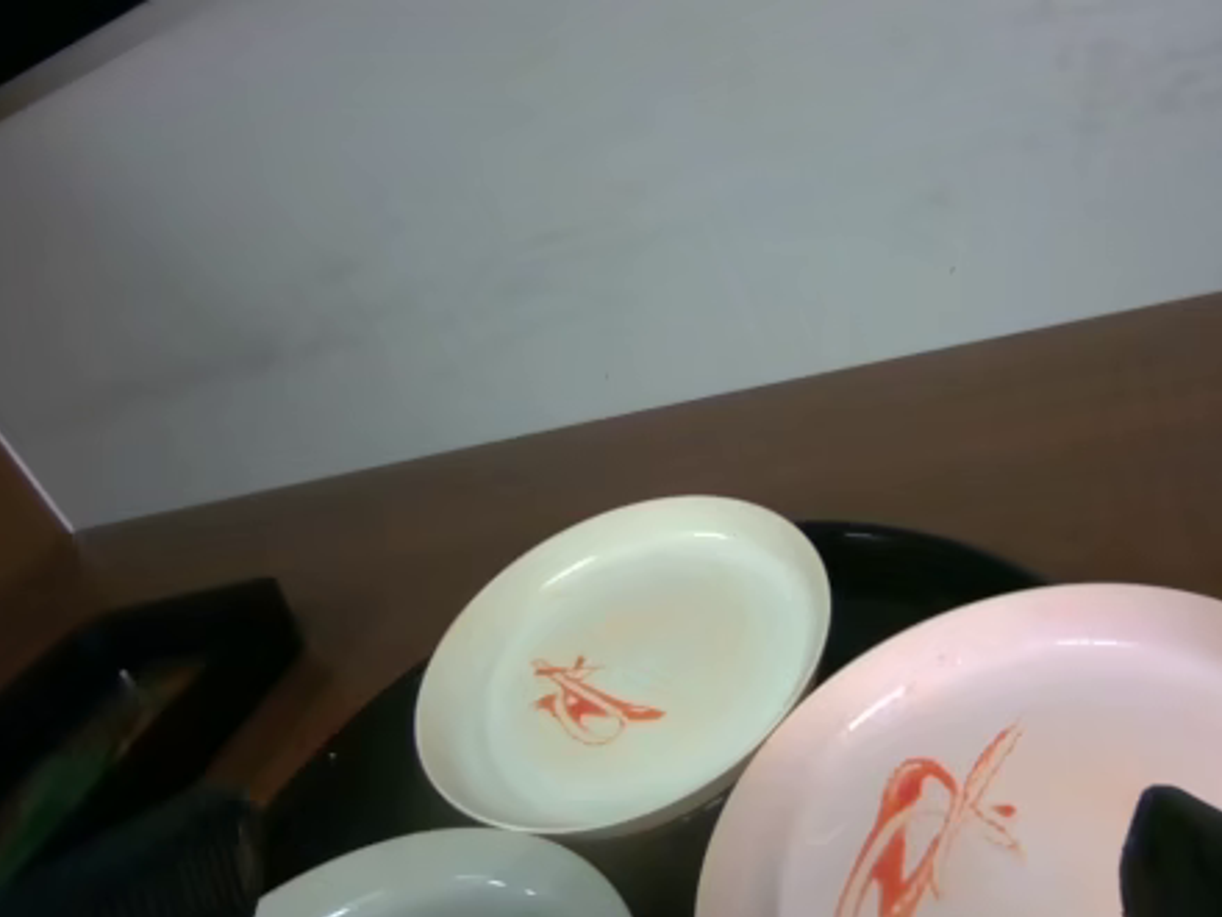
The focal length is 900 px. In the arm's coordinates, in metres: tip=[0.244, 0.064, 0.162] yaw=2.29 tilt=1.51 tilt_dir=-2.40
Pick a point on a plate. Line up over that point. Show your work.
Plate: pixel (912, 851)
Going straight down, the gripper lands: below the picture
Gap right in the picture ≈ 0.013 m
Gap up in the picture ≈ 0.120 m
Picture right, in the arm's axes = (cos(yaw), sin(yaw)) = (cos(2.29), sin(2.29)) = (-0.659, 0.752)
Picture up, in the arm's axes = (-sin(yaw), cos(yaw)) = (-0.752, -0.659)
Move = gap right × picture right + gap up × picture up = 0.013 × (-0.659, 0.752) + 0.120 × (-0.752, -0.659) = (-0.099, -0.069) m
Goal = tip + move = (0.244, 0.064) + (-0.099, -0.069) = (0.145, -0.005) m
Length of the move = √((-0.099)² + (-0.069)²) = 0.121 m
Lined up to begin with (within 0.02 m)? 0.121 ≥ 0.02, so no
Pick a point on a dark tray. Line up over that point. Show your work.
Dark tray: pixel (356, 801)
Going straight down, the gripper lands: below the picture
Gap right in the picture ≈ -0.221 m
Gap up in the picture ≈ 0.221 m
Picture right, in the arm's axes = (cos(yaw), sin(yaw)) = (cos(2.29), sin(2.29)) = (-0.659, 0.752)
Picture up, in the arm's axes = (-sin(yaw), cos(yaw)) = (-0.752, -0.659)
Move = gap right × picture right + gap up × picture up = -0.221 × (-0.659, 0.752) + 0.221 × (-0.752, -0.659) = (-0.021, -0.312) m
Goal = tip + move = (0.244, 0.064) + (-0.021, -0.312) = (0.223, -0.248) m
Length of the move = √((-0.021)² + (-0.312)²) = 0.313 m
Lined up to begin with (within 0.02 m)? 0.313 ≥ 0.02, so no
